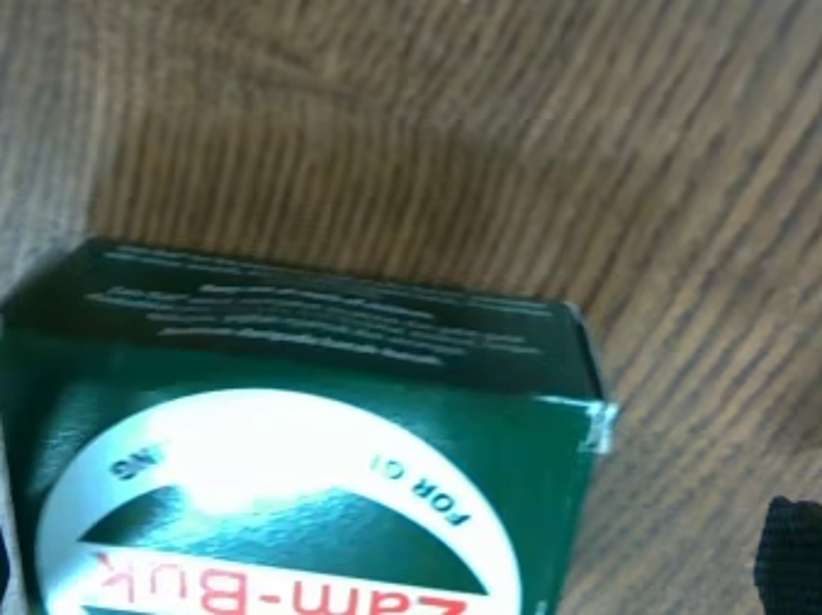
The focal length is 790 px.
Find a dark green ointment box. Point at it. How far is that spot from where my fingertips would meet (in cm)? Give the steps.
Where the fingertips would meet: pixel (399, 532), depth ≈ 9.5 cm
Dark green ointment box: pixel (302, 441), depth ≈ 8.3 cm
Ahead = object depth − fingertip depth = 8.3 − 9.5 = -1.2 cm
Right of the fingertips ≈ -1.0 cm
Down from the fingertips ≈ -1.4 cm
Distance = √(ahead² + right² + down²) = √((-1.2)² + (-1.0)² + (-1.4)²) = 2.1 cm
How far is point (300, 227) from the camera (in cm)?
10.3
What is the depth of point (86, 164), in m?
0.103
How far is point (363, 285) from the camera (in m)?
0.101
